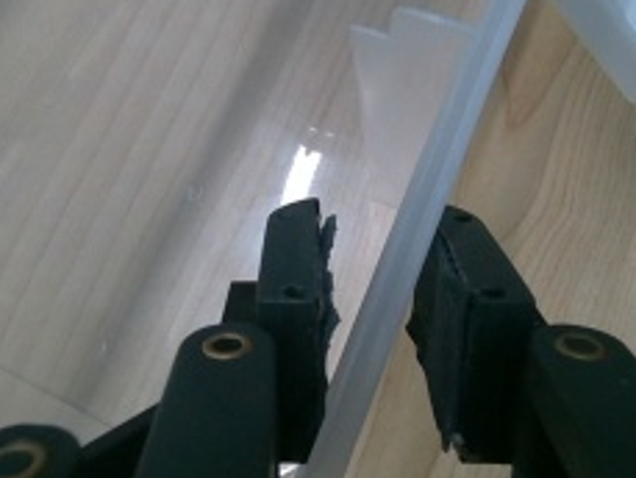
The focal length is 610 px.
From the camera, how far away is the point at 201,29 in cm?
20.2

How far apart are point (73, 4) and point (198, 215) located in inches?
3.69

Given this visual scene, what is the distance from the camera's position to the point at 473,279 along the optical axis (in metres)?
0.080

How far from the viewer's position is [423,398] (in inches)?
6.70

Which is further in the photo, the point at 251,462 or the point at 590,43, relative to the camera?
the point at 590,43

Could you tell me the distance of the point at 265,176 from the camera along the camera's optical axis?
189 mm

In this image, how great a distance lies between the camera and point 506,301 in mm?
75

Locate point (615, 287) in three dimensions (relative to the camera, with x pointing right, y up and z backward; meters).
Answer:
(0.084, -0.014, -0.172)

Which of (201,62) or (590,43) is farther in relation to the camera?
(201,62)

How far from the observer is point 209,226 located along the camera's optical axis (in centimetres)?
18.7

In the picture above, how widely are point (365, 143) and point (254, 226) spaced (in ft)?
0.142

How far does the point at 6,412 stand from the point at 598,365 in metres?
0.173

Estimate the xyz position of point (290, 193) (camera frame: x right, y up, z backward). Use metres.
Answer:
(-0.009, 0.014, -0.187)

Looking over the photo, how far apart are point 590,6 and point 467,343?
68mm

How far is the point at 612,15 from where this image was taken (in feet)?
0.352

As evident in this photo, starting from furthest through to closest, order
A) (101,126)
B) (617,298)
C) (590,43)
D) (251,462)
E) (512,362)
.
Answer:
1. (101,126)
2. (617,298)
3. (590,43)
4. (512,362)
5. (251,462)

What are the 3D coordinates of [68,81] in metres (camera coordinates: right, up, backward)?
(-0.086, 0.054, -0.203)

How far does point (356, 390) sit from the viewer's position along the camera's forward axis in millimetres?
81

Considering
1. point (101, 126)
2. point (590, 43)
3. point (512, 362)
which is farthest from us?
point (101, 126)

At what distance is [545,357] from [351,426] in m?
0.027

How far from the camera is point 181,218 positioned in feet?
0.619

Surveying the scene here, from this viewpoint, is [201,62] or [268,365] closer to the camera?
[268,365]

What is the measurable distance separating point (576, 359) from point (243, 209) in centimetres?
13.1
